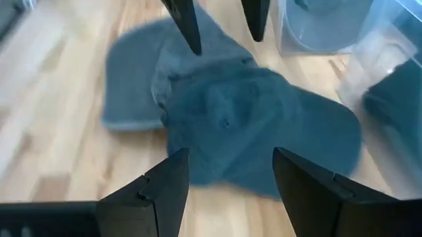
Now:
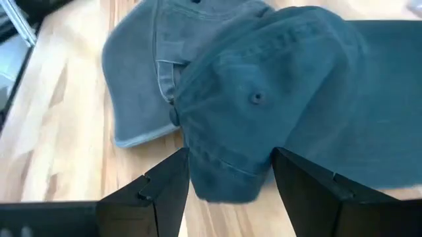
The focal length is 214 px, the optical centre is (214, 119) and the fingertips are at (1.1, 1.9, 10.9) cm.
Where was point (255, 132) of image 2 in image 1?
[219, 143]
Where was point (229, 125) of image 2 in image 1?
[205, 134]
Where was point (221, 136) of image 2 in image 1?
[198, 139]
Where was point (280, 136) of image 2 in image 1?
[233, 150]
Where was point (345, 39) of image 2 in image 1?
[287, 101]
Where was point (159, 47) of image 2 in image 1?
[162, 58]
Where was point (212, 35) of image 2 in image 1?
[206, 62]
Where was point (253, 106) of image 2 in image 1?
[223, 129]
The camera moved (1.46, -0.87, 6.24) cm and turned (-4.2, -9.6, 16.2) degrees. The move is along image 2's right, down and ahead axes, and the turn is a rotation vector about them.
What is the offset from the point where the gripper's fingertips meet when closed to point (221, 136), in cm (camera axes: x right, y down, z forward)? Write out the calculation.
In image 1: (198, 139)
Lens distortion: small
Without the rotation = (198, 139) rotated by (4.2, 9.6, -16.2) degrees = (237, 122)
Shift in x = 237 - 221 = 16 px
Pixels from centre = 237 - 214 = 23 px
Depth = (focal length · move right - pixels from centre · move ahead) / shift = (214 · 1.46 - 23 · 6.24) / 16 = (312.44 - 143.52) / 16 = 168.92 / 16 = 10.6 cm
Right of the camera = (x - centre x) · depth / focal length = (221 - 214) · 10.6 / 214 = 0.3 cm
Down from the camera = (y - centre y) · depth / focal length = (136 - 119) · 10.6 / 214 = 0.8 cm
From the fingertips = (right, down, depth) - fingertips = (0.3, 0.8, 10.6) - (1.1, 1.9, 10.9) = (-0.8, -1.1, -0.3) cm
Would closing now pinch that exact spot? maybe
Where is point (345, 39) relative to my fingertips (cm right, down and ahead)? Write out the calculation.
In image 1: (287, 101)
Lens distortion: small
Without the rotation = (287, 101) rotated by (4.2, 9.6, -16.2) degrees = (319, 57)
Shift in x = 319 - 345 = -26 px
Pixels from centre = 319 - 214 = 105 px
Depth = (focal length · move right - pixels from centre · move ahead) / shift = (214 · 1.46 - 105 · 6.24) / (-26) = (312.44 - 655.2) / (-26) = -342.76 / (-26) = 13.2 cm
Right of the camera = (x - centre x) · depth / focal length = (345 - 214) · 13.2 / 214 = 8.1 cm
Down from the camera = (y - centre y) · depth / focal length = (39 - 119) · 13.2 / 214 = -4.9 cm
From the fingertips = (right, down, depth) - fingertips = (8.1, -4.9, 13.2) - (1.1, 1.9, 10.9) = (7.0, -6.8, 2.3) cm
Would closing now pinch that exact spot? no
